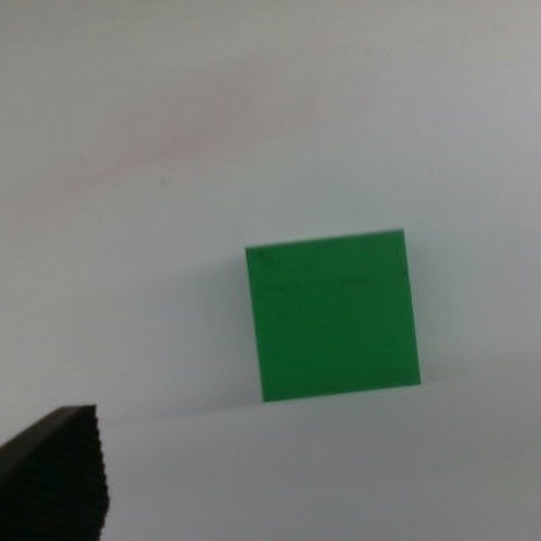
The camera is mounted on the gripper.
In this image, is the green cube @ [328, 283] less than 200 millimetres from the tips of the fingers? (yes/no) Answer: yes
